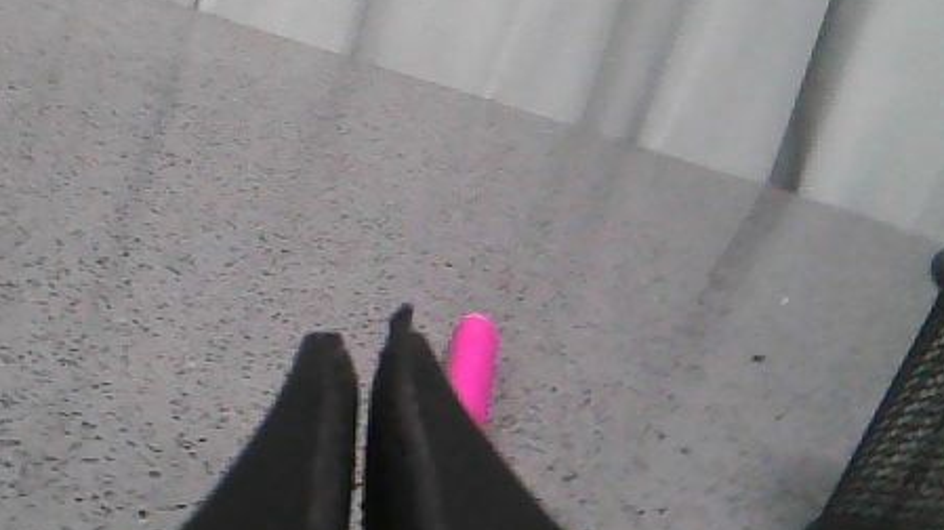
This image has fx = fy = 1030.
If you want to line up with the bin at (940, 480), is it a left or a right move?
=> right
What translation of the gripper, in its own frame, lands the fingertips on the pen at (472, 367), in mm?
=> right by 34mm / down by 113mm / forward by 172mm
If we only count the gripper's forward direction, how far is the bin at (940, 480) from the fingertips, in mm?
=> 122mm
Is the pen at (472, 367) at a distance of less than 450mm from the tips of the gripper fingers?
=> yes
